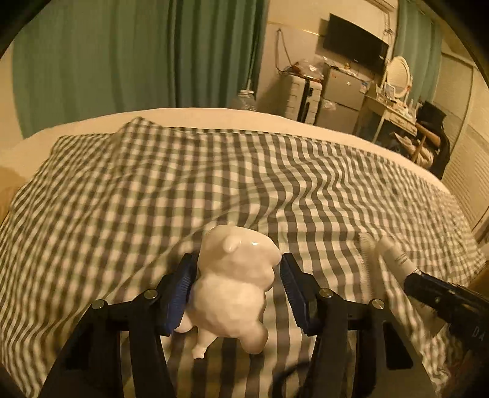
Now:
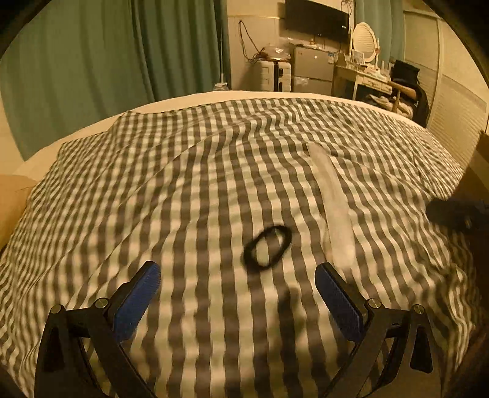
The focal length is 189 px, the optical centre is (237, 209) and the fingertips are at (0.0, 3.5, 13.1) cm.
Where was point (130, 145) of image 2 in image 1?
[134, 177]
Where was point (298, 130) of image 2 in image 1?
[348, 201]
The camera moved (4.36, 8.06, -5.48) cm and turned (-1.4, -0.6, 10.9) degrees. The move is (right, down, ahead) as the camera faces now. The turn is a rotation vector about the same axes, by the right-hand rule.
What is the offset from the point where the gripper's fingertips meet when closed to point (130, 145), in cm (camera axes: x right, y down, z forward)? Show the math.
Match in image 1: (134, 177)
Lens distortion: too large to triangulate
Estimated depth ≈ 25.1 cm
Right of the camera ≈ -16.9 cm
Down from the camera ≈ -10.1 cm
From the fingertips = (right, down, depth) - fingertips = (-16.9, -10.1, 25.1) - (0.0, 3.5, 13.1) = (-16.9, -13.6, 12.0) cm
Would the fingertips close on that exact spot? no
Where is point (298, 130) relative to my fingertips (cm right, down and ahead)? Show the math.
Match in image 1: (348, 201)
Lens distortion: too large to triangulate
Estimated depth ≈ 25.7 cm
Right of the camera ≈ 9.3 cm
Down from the camera ≈ -12.0 cm
From the fingertips = (right, down, depth) - fingertips = (9.3, -12.0, 25.7) - (0.0, 3.5, 13.1) = (9.3, -15.5, 12.6) cm
Would the fingertips close on that exact spot? no
